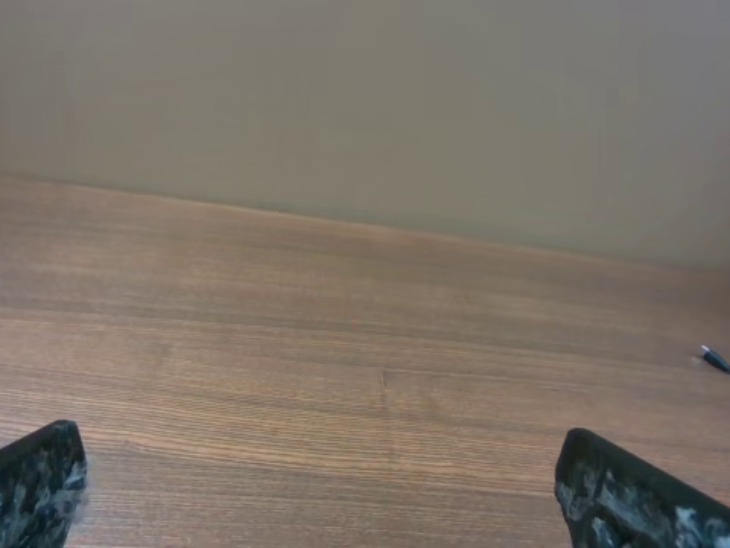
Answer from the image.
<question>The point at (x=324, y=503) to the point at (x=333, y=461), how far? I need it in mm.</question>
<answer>about 29 mm</answer>
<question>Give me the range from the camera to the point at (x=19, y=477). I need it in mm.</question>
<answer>about 71 mm</answer>
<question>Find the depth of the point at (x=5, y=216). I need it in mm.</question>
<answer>about 485 mm</answer>
